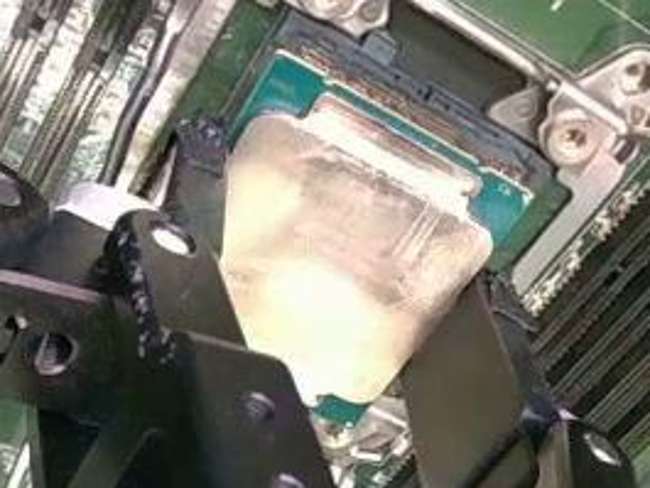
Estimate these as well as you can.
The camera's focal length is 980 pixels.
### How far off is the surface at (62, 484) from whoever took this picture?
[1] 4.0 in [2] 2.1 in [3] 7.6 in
[1] 4.0 in

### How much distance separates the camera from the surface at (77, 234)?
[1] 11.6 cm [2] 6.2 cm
[1] 11.6 cm

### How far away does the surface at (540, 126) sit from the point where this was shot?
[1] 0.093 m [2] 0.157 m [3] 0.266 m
[2] 0.157 m

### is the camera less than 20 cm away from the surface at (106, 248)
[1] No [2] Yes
[2] Yes

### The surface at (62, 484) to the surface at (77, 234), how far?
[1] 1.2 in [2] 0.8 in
[1] 1.2 in

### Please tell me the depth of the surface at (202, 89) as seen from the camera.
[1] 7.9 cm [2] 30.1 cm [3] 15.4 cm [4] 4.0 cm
[3] 15.4 cm

